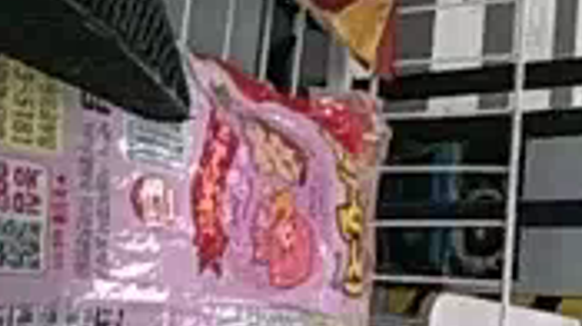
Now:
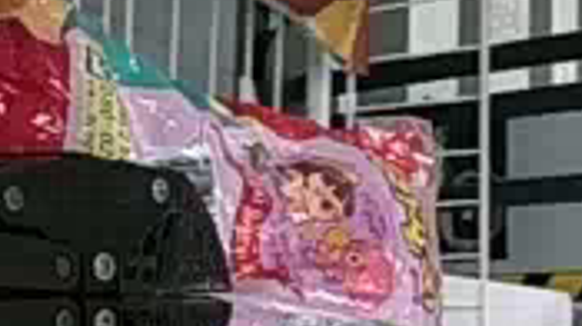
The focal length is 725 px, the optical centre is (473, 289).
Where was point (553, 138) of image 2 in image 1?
[575, 160]
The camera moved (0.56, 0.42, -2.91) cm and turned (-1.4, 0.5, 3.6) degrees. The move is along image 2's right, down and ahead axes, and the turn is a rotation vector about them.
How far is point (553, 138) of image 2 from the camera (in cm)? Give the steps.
Same point in image 1: (575, 160)
Lens distortion: small
Without the rotation = (575, 160) rotated by (1.4, -0.5, -3.6) degrees = (560, 136)
Parallax in x = 560 − 553 = 7 px, too small to triangulate
Depth ≈ 203.4 cm
